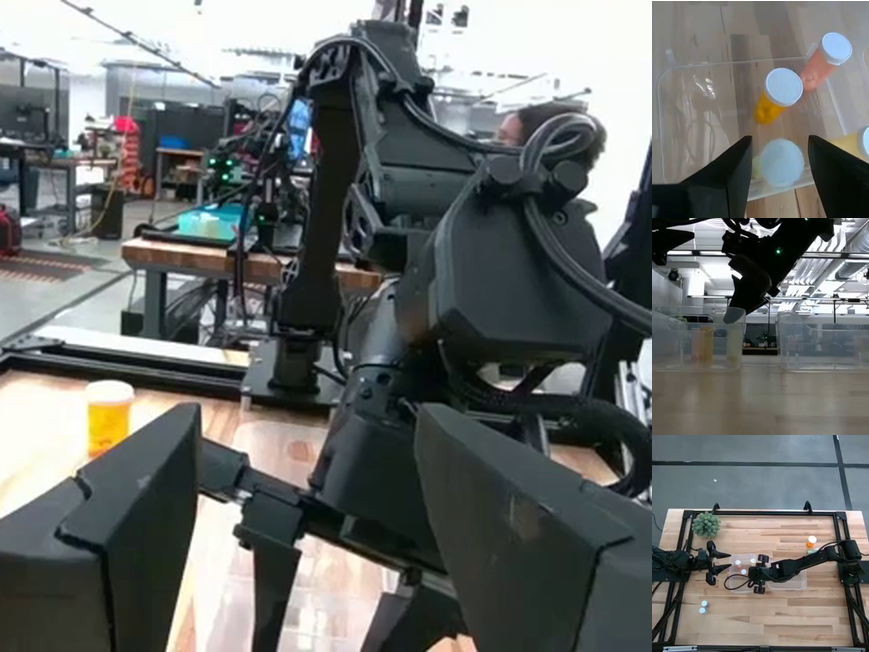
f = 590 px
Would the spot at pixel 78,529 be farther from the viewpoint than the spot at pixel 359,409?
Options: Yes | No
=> No
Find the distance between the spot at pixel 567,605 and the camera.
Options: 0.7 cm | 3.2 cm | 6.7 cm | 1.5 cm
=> 6.7 cm
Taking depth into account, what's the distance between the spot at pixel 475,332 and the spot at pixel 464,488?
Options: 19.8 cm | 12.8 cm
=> 12.8 cm
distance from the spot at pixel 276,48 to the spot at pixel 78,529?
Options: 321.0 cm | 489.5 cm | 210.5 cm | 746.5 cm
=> 489.5 cm
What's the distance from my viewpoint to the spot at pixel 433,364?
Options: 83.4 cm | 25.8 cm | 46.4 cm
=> 25.8 cm
